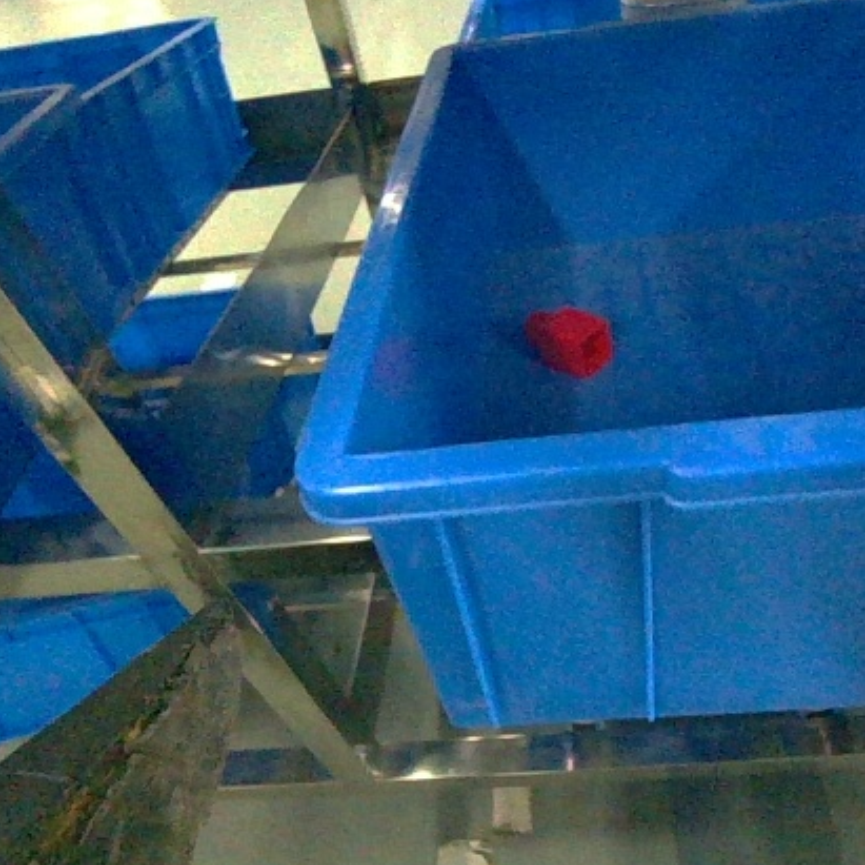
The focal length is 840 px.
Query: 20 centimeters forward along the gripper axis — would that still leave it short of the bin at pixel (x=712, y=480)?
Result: No
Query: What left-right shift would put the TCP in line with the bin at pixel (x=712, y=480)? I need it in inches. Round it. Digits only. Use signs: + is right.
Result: 2
